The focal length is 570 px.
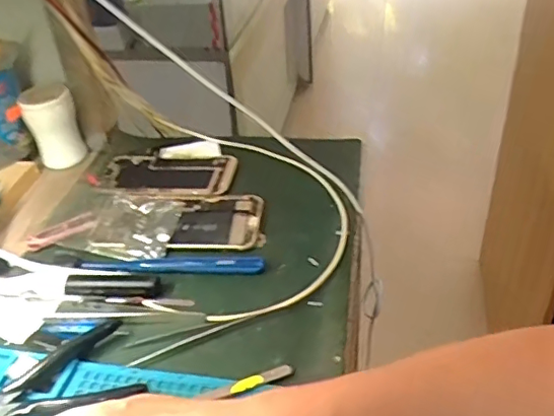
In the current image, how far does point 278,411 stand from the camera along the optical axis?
0.288 metres

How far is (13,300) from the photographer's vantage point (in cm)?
47.3

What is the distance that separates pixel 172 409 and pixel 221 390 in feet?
0.348

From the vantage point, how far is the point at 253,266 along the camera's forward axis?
1.557 ft

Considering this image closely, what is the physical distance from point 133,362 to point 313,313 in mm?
139

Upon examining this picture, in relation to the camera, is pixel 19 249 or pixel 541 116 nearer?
pixel 19 249

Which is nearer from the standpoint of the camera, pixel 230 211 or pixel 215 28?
pixel 230 211

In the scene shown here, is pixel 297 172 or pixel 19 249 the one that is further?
pixel 297 172

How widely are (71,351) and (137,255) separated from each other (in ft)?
0.353

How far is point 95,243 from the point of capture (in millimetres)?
519

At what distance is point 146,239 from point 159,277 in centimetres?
4.5

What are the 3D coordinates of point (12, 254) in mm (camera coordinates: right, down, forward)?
(-238, 42, 513)

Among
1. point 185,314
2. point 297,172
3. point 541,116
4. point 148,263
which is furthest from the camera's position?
point 541,116

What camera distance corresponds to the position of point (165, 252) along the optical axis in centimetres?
50.7

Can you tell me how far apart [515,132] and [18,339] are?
93.3cm

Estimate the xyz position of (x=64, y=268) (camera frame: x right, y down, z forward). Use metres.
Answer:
(-0.182, 0.052, 0.488)

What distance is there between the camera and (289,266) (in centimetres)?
49.3

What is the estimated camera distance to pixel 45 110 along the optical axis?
617 mm

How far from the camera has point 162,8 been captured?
48.28 inches

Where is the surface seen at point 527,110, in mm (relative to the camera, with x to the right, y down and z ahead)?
(440, -172, 1003)

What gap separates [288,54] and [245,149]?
1.640 m

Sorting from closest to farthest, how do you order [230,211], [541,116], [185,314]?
[185,314], [230,211], [541,116]

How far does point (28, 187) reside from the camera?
634 mm
